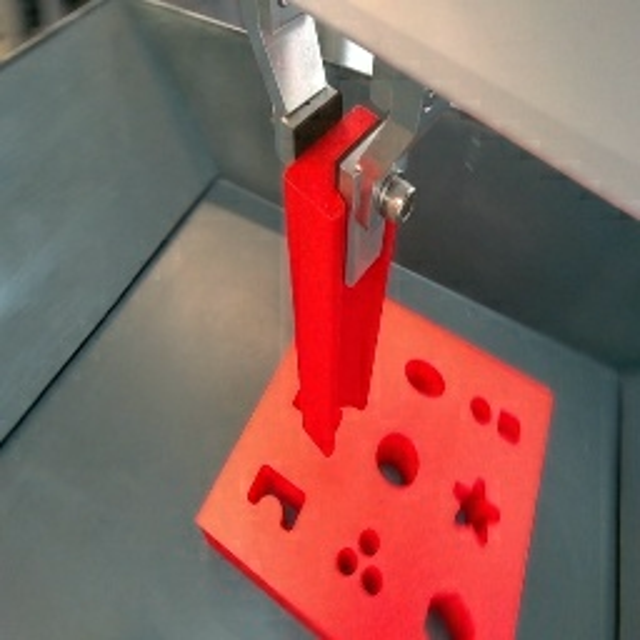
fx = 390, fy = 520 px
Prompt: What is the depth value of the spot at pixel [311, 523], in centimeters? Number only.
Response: 30.0

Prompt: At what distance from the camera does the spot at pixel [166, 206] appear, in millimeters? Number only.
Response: 499

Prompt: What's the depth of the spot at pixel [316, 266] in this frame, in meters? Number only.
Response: 0.138

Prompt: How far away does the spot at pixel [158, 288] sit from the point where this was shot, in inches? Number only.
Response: 18.3

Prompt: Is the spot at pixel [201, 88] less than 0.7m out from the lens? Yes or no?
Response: yes

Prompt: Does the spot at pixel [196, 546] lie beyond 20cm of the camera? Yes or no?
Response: yes

